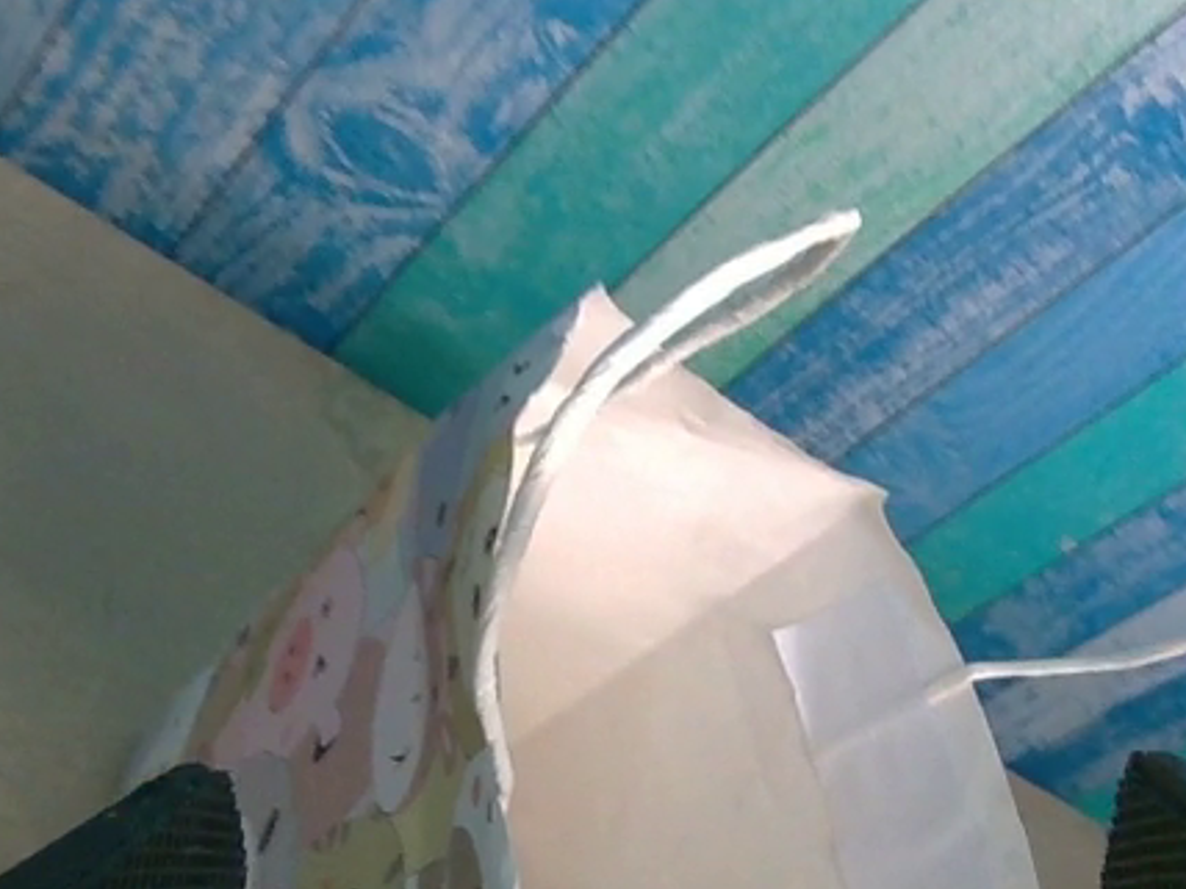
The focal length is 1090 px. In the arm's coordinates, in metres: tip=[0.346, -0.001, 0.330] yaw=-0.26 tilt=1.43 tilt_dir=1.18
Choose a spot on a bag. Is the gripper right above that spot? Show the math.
Bag: pixel (696, 677)
Going straight down, the gripper lands: below the image
Offset right in the image: about 0.133 m
Offset up in the image: about 0.171 m
Image right, in the arm's axes = (cos(yaw), sin(yaw)) = (cos(-0.26), sin(-0.26)) = (0.966, -0.257)
Image up, in the arm's axes = (-sin(yaw), cos(yaw)) = (0.257, 0.966)
Move = offset right * image right + offset up * image up = 0.133 * (0.966, -0.257) + 0.171 * (0.257, 0.966) = (0.172, 0.131) m
Goal = tip + move = (0.346, -0.001) + (0.172, 0.131) = (0.518, 0.130) m
Length of the move = sqrt(0.172^2 + 0.131^2) = 0.216 m
Lined up (within 0.02 m)? 0.216 >= 0.02, so no
